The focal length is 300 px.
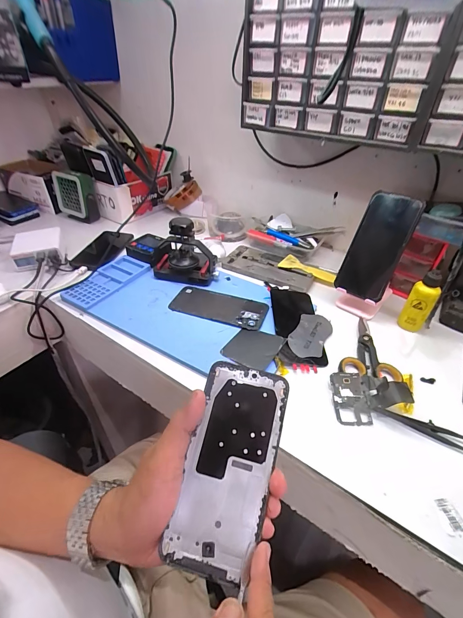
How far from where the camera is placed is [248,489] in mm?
248

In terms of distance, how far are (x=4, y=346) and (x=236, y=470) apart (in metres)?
0.473

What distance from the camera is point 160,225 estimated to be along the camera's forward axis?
2.675ft

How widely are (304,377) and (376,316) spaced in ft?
0.635

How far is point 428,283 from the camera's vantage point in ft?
1.442

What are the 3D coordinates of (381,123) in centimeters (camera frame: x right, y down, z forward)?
(21.4, -26.4, 43.2)

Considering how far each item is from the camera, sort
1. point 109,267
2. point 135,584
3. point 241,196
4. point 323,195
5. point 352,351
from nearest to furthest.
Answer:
point 135,584, point 352,351, point 109,267, point 323,195, point 241,196

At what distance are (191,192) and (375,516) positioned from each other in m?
0.739

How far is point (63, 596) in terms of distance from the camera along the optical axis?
0.804ft

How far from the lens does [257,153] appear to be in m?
0.670

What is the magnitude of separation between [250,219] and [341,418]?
0.509 metres

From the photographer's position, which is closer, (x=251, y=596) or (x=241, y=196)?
(x=251, y=596)

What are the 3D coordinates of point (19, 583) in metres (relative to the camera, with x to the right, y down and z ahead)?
(-0.163, 0.211, 0.234)

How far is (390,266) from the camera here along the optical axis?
465 millimetres

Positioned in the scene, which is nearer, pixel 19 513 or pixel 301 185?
pixel 19 513

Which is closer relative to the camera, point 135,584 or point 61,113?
point 135,584

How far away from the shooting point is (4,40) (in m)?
0.559

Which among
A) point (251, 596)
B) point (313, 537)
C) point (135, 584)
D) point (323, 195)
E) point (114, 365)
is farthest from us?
point (313, 537)

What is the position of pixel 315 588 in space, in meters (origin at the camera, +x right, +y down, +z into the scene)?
(0.114, 0.381, 0.415)

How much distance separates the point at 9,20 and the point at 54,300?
0.522 meters

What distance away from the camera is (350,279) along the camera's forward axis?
50.0cm

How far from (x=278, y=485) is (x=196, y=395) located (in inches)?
3.81

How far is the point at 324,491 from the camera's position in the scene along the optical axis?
32.3cm
